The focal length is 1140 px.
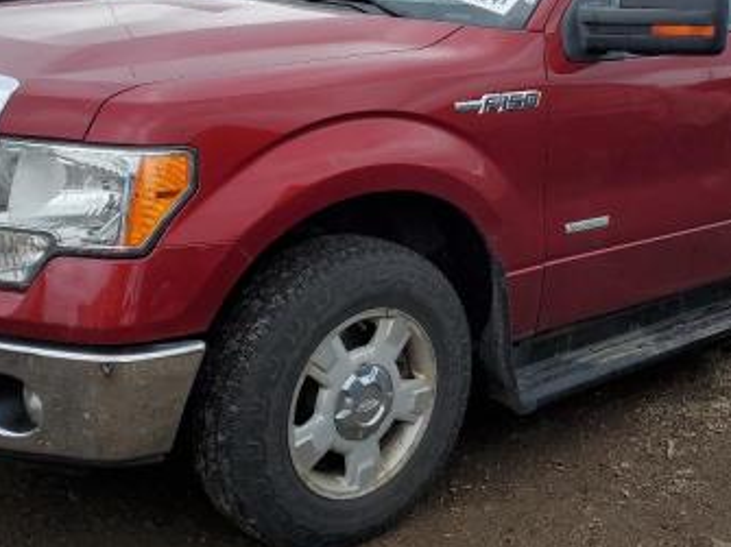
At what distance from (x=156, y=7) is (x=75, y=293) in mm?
1143

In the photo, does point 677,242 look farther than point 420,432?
Yes

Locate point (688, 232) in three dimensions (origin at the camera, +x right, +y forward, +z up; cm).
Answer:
(106, 368, 13)

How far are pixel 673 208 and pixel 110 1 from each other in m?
1.87

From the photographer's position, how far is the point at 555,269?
3305 millimetres

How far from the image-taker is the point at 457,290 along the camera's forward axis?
3296 millimetres

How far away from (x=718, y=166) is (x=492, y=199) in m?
1.07

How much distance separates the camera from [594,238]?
339cm

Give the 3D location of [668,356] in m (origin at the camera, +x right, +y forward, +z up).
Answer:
(0.99, 3.69, -0.27)

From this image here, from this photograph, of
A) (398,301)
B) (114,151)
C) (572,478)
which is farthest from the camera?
(572,478)

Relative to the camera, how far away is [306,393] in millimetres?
2878

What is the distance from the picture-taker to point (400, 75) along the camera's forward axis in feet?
9.36

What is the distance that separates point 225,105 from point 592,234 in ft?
4.31

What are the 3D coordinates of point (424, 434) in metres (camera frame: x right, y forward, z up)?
(0.16, 3.08, -0.43)

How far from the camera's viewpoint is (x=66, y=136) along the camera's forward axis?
8.04 feet

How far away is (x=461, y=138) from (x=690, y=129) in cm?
98

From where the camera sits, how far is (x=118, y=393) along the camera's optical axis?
2.50 metres

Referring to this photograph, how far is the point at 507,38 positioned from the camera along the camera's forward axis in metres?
3.11

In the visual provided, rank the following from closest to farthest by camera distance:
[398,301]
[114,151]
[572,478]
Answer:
[114,151] < [398,301] < [572,478]

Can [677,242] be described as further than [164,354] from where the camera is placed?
Yes

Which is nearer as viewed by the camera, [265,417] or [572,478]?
[265,417]

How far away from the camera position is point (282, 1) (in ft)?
11.4

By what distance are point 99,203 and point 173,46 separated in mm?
510
